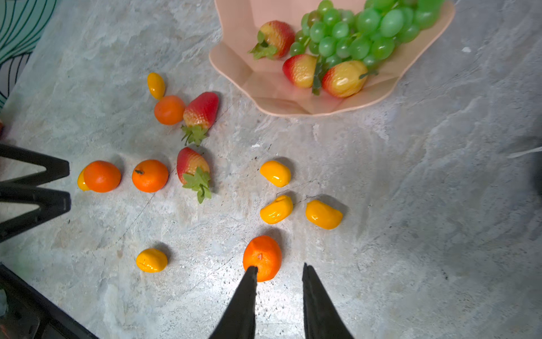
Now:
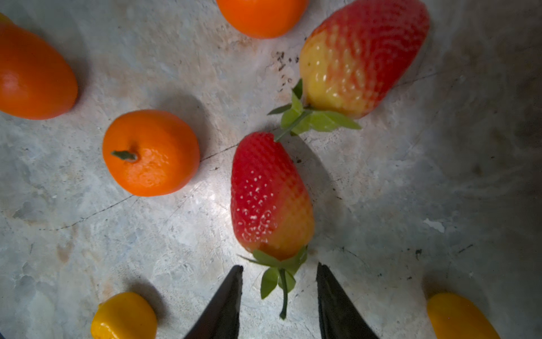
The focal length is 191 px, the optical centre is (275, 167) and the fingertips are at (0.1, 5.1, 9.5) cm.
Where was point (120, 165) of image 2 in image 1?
[138, 178]
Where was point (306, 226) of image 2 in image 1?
[203, 166]
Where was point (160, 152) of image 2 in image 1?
[152, 169]
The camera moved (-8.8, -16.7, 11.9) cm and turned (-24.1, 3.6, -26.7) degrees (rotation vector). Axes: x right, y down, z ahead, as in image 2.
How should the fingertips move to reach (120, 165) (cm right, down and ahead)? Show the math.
Match in image 1: (138, 178)
Lens distortion: small
Without the rotation = (138, 178) rotated by (24.1, -3.6, 26.7) degrees = (129, 13)
Disparity in y = 13 - 165 = -152 px
Pixels from centre = 13 - 167 = -154 px
Depth = (focal length * move down - pixels from centre * move ahead) / disparity = (191 * (-16.7) - (-154) * 11.9) / (-152) = (-3189.7 - (-1832.6)) / (-152) = -1357.1 / (-152) = 8.9 cm
Right of the camera = (x - centre x) * depth / focal length = (120 - 275) * 8.9 / 191 = -7.2 cm
Down from the camera = (y - centre y) * depth / focal length = (165 - 167) * 8.9 / 191 = -0.1 cm
From the fingertips = (right, down, depth) - fingertips = (-7.2, -0.1, 8.9) - (0.1, 5.1, 9.5) = (-7.3, -5.2, -0.6) cm
Would closing now pinch that exact spot? no
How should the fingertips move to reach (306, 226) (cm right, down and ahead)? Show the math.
Match in image 1: (203, 166)
Lens distortion: small
Without the rotation = (203, 166) rotated by (24.1, -3.6, 26.7) degrees = (208, 39)
Disparity in y = 39 - 226 = -187 px
Pixels from centre = 39 - 167 = -128 px
Depth = (focal length * move down - pixels from centre * move ahead) / disparity = (191 * (-16.7) - (-128) * 11.9) / (-187) = (-3189.7 - (-1523.2)) / (-187) = -1666.5 / (-187) = 8.9 cm
Right of the camera ~ 1.4 cm
Down from the camera ~ 2.6 cm
From the fingertips = (right, down, depth) - fingertips = (1.4, 2.6, 8.9) - (0.1, 5.1, 9.5) = (1.3, -2.5, -0.6) cm
Would closing now pinch that exact spot? no
